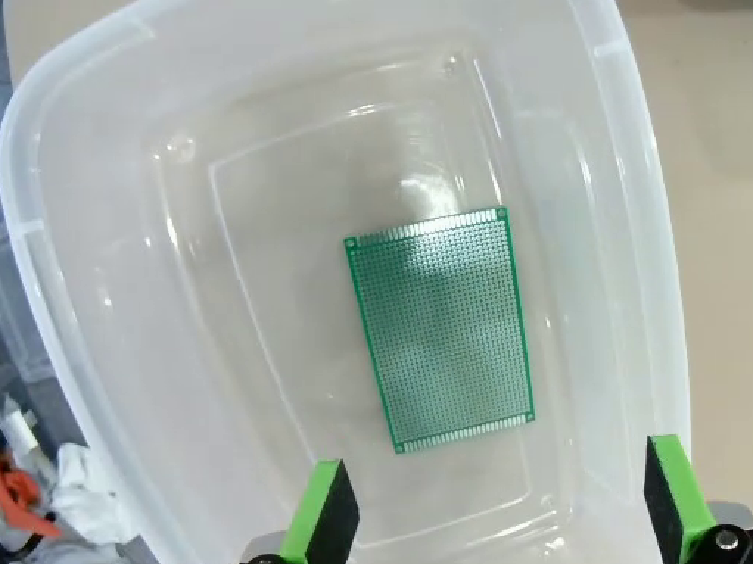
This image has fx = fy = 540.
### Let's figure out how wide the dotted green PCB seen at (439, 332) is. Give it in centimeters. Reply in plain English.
For the dotted green PCB seen at (439, 332), the width is 8.1 cm.

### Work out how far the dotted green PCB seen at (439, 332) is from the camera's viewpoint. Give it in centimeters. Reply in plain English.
The dotted green PCB seen at (439, 332) has a depth from the camera of 27.4 cm.

